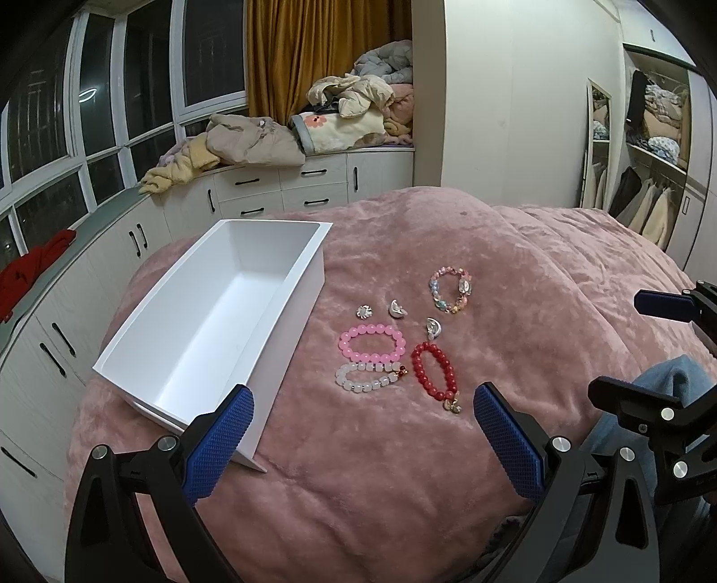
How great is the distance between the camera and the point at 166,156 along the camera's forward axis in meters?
1.217

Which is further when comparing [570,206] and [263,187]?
[570,206]

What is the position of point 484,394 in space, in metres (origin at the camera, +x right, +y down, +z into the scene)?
(0.049, 0.034, 0.099)

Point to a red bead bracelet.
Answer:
(434, 375)

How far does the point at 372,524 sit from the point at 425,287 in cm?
32.1

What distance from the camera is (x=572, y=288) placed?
32.7 centimetres

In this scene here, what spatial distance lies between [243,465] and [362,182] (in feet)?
4.740

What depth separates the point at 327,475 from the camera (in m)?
0.217

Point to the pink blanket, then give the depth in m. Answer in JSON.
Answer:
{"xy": [516, 269], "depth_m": 0.366}

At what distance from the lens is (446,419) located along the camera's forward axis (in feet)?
0.829

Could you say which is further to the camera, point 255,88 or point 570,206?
point 570,206

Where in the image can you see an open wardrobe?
(650, 157)

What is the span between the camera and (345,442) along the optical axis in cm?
23.8

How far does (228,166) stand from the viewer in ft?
3.795

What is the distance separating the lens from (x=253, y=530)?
6.75 inches

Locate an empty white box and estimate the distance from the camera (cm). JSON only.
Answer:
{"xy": [215, 314], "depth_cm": 36.9}

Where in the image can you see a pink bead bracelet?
(372, 343)

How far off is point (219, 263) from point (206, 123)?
6.015ft

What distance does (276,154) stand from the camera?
3.713 ft

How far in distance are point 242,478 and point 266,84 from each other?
1952 mm

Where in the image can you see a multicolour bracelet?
[451, 289]

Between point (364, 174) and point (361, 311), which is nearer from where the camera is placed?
point (361, 311)

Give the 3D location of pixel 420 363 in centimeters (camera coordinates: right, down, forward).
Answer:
(7.0, 6.4, 31.5)
